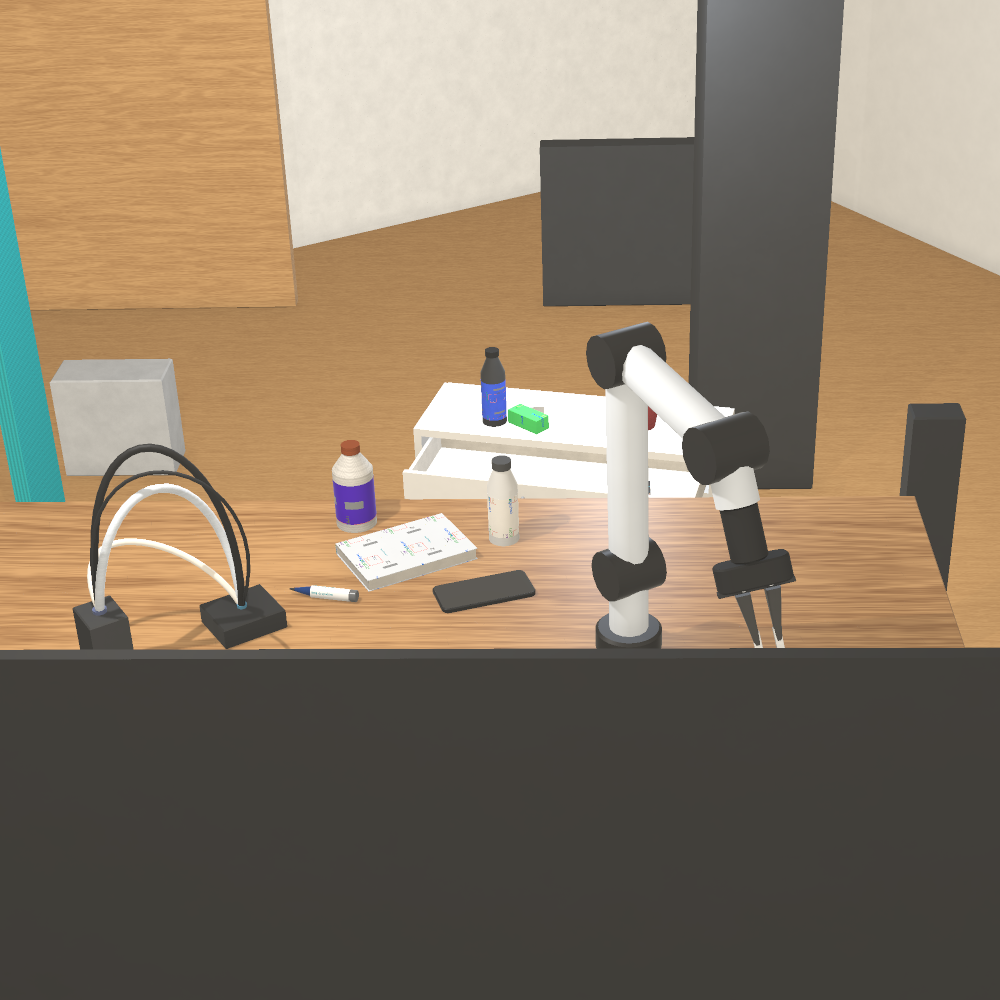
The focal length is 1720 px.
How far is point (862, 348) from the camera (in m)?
5.053
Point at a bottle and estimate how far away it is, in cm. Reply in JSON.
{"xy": [354, 490], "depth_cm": 271.4}
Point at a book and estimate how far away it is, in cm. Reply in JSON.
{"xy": [406, 551], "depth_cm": 266.0}
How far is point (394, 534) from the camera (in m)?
2.706
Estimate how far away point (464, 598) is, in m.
2.559
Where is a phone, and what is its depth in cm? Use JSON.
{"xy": [483, 591], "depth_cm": 257.4}
